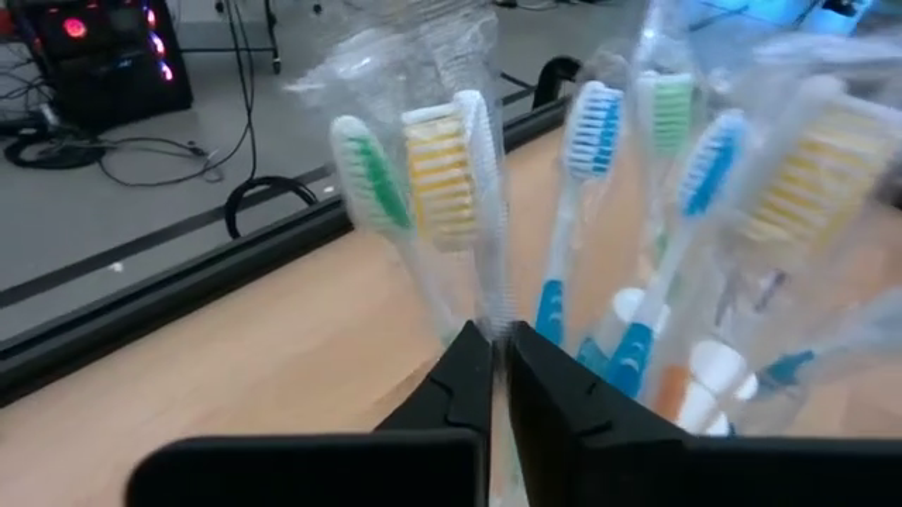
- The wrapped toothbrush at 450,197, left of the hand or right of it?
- Left.
